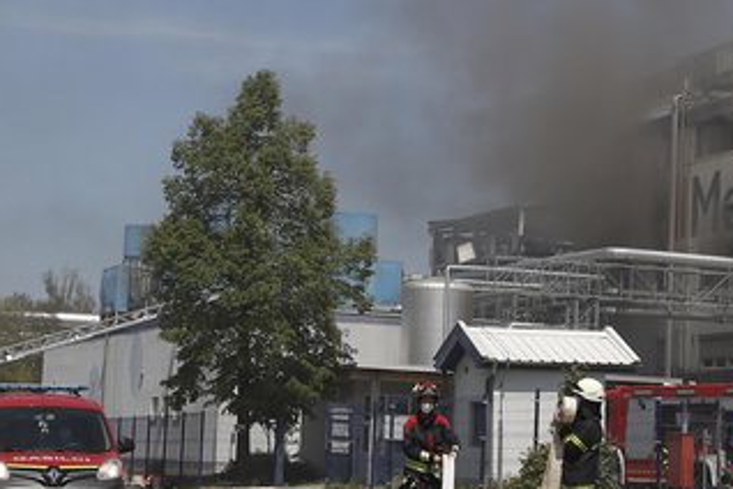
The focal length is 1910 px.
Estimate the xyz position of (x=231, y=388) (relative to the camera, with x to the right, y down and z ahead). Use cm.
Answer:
(-412, 442, 5900)

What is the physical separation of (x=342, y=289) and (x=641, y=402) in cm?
1936

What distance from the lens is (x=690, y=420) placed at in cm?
4093

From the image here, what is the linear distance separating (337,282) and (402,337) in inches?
565

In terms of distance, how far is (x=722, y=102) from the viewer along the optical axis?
71.6 m

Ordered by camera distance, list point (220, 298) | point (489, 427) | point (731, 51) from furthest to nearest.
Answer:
1. point (731, 51)
2. point (220, 298)
3. point (489, 427)

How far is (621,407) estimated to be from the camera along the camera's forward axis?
42896 millimetres

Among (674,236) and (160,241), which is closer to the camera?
(160,241)

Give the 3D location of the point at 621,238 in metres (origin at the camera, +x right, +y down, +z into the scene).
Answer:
(10.57, -0.24, 78.97)

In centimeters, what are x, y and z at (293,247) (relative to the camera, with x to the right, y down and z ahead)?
(-226, 11, 5998)

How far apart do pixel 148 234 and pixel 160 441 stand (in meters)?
10.8

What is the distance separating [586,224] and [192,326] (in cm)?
2462

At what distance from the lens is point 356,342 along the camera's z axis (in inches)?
2973

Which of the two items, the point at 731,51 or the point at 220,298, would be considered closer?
the point at 220,298

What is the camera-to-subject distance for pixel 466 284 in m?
68.7

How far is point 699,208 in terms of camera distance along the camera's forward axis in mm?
73609

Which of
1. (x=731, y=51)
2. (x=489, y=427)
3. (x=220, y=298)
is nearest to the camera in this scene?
(x=489, y=427)

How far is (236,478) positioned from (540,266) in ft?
42.8

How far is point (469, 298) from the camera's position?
71216mm

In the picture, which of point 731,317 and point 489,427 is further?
point 731,317

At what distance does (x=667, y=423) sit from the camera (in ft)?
136

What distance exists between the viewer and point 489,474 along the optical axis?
145ft

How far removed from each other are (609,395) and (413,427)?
998 inches
